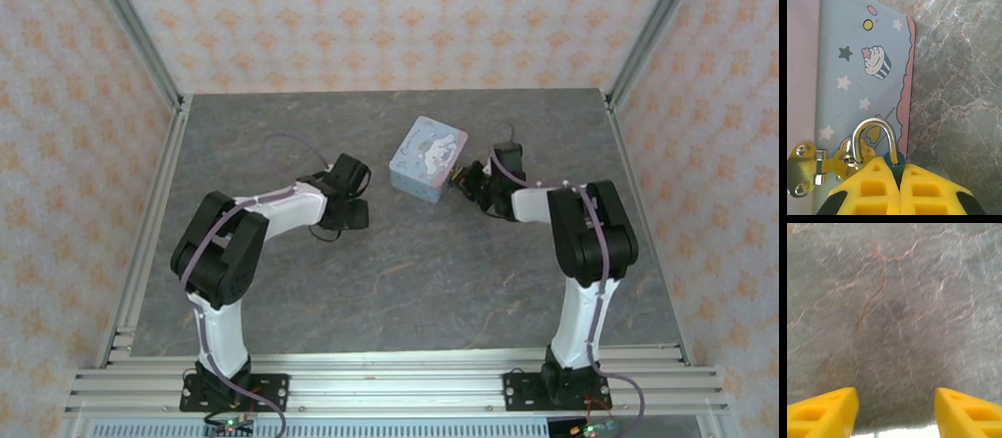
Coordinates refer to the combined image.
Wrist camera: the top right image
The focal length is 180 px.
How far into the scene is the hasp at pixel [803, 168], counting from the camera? It's 7.5 cm away.
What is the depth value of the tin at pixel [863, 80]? 8.8 cm.
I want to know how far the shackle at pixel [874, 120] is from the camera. Estimated at 8.5 cm.
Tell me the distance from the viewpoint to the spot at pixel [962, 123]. That's 8.7 cm.
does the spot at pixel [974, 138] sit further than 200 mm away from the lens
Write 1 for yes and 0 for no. 0
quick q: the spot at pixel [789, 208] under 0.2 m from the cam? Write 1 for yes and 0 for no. 1
